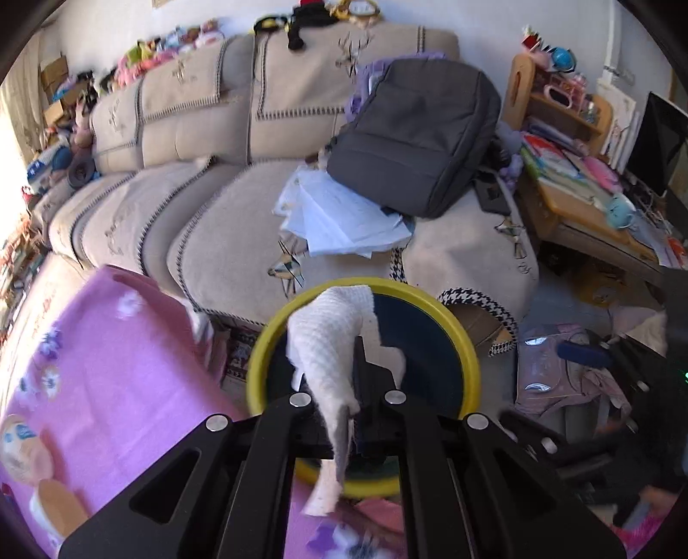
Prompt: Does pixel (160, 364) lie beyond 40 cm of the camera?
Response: no

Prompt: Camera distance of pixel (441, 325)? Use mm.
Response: around 247 mm

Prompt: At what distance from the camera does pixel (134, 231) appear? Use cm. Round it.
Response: around 67 cm

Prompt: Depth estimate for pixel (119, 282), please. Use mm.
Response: around 248 mm

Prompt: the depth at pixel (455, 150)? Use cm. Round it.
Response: around 44 cm

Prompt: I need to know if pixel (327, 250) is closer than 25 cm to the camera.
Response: no

